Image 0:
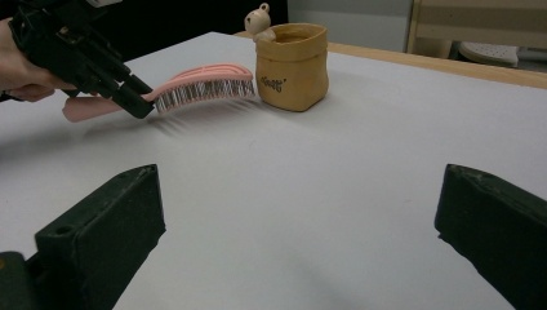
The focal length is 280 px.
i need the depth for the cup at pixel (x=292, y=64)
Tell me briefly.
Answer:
The cup at pixel (x=292, y=64) appears at a camera distance of 27.9cm.
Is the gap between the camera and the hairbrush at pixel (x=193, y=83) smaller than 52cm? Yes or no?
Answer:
Yes.
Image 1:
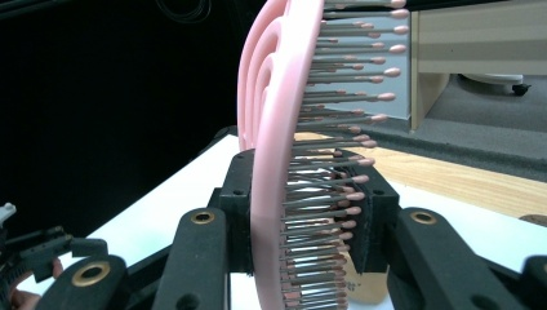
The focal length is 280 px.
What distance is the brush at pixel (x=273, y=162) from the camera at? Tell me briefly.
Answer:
The brush at pixel (x=273, y=162) is at a depth of 6.5cm.
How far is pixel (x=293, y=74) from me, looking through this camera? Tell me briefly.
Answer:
Pixel (x=293, y=74) sits 6.2cm from the camera.
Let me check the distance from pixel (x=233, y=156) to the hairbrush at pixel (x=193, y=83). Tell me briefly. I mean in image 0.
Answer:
As the crow flies, pixel (x=233, y=156) to the hairbrush at pixel (x=193, y=83) is 11.1cm.
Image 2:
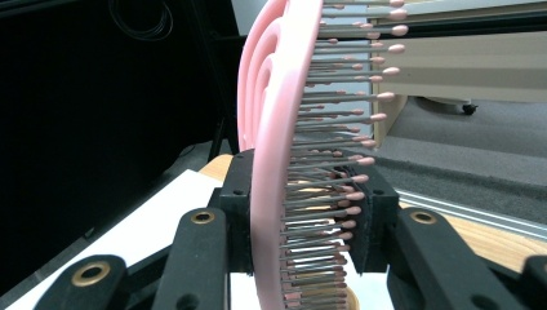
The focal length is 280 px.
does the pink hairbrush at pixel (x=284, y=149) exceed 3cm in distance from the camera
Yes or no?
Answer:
Yes.
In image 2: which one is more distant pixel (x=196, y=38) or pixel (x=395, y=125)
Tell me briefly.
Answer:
Between pixel (x=196, y=38) and pixel (x=395, y=125), the one lying at greater depth is pixel (x=395, y=125).
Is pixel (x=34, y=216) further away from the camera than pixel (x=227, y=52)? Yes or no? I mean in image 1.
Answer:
No.
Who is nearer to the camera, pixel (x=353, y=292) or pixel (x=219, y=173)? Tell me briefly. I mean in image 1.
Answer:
Depth-wise, of pixel (x=353, y=292) and pixel (x=219, y=173), the nearer is pixel (x=353, y=292).
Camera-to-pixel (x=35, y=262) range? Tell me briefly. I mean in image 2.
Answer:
Pixel (x=35, y=262) lies at roughly 112.0cm from the camera.
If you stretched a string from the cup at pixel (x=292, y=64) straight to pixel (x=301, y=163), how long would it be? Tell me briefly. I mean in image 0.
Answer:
Going straight from the cup at pixel (x=292, y=64) to pixel (x=301, y=163) covers 10.4cm.
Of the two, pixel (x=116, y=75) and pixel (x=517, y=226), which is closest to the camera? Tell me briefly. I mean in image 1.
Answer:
Depth-wise, of pixel (x=116, y=75) and pixel (x=517, y=226), the nearer is pixel (x=517, y=226).
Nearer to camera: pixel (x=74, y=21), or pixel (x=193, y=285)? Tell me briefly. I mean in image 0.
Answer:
Between pixel (x=193, y=285) and pixel (x=74, y=21), the nearer to the camera turns out to be pixel (x=193, y=285).
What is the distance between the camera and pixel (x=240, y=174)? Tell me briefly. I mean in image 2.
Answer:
In camera coordinates, pixel (x=240, y=174) has a depth of 9.2cm.
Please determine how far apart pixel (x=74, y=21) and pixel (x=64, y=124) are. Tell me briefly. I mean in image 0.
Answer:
The direct distance between pixel (x=74, y=21) and pixel (x=64, y=124) works out to 16.4cm.
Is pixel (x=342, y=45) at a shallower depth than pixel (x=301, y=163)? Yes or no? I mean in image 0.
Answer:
No.
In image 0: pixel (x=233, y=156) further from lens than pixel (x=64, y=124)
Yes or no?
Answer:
No.
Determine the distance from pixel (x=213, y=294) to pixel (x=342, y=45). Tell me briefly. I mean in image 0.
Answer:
The straight-line distance between pixel (x=213, y=294) and pixel (x=342, y=45) is 49.8cm.
